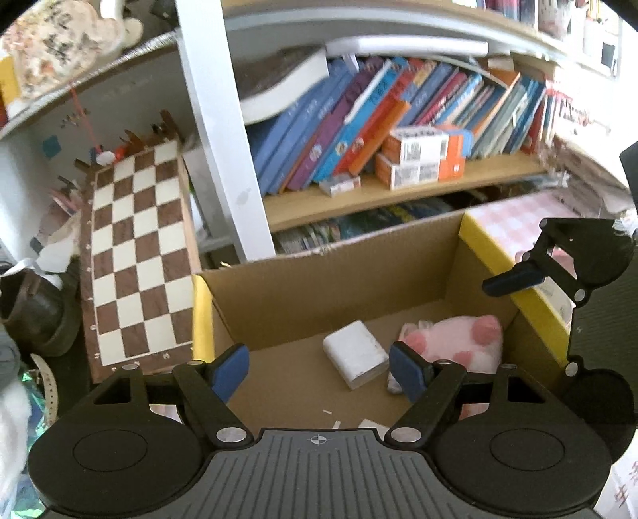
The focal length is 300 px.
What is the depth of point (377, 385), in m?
0.259
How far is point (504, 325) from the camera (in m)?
0.212
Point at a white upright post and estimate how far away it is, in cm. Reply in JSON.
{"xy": [223, 132], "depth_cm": 26.3}
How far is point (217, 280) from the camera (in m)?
0.220
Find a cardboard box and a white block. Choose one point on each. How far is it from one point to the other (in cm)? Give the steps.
Cardboard box: pixel (359, 272), depth ≈ 25.2 cm
White block: pixel (355, 353), depth ≈ 25.4 cm
Offset in the image plane ≈ 7.2 cm
Depth offset = 25.4 - 25.2 = 0.2 cm
Distance = √(offset in the image plane² + depth offset²) = √(7.2² + 0.2²) = 7.2 cm
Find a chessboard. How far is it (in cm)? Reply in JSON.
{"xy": [136, 256], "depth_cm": 27.1}
